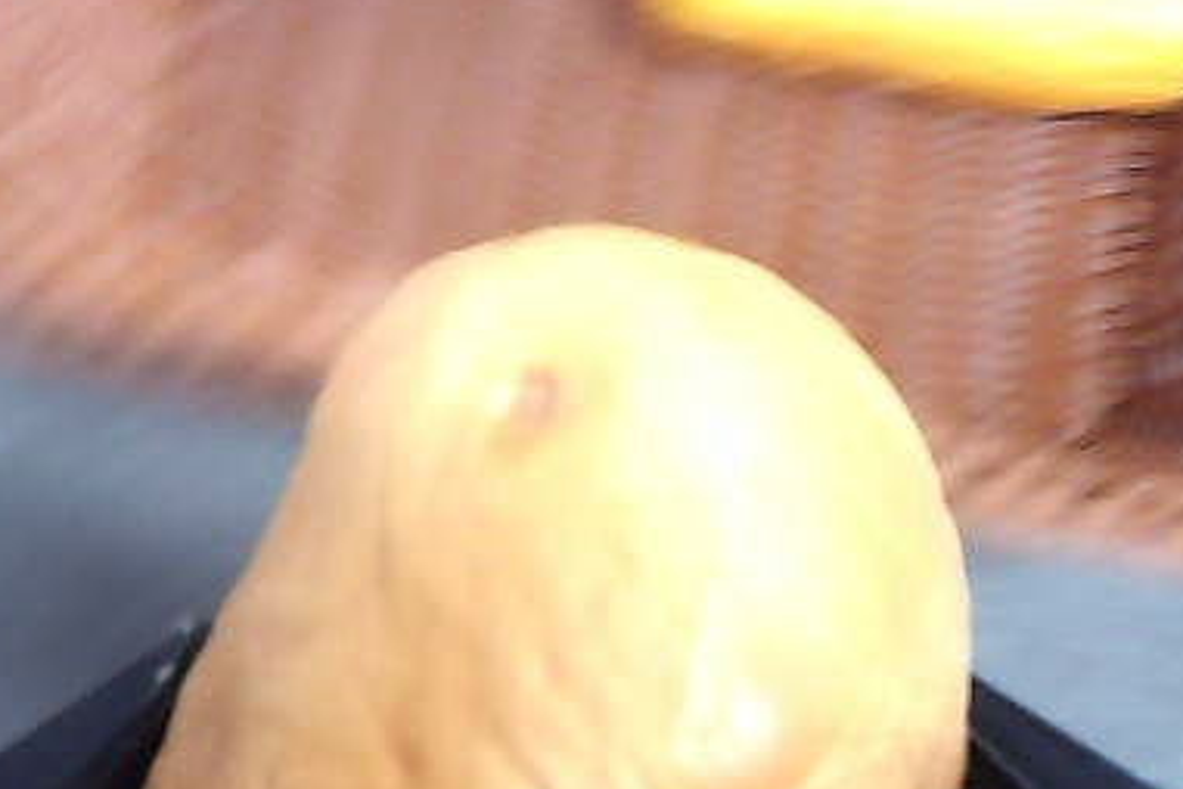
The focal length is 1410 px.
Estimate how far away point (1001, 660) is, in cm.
36.3
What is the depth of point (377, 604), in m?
0.085
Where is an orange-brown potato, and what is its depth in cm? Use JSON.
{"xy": [560, 722], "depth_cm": 7.8}
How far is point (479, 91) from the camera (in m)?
0.370
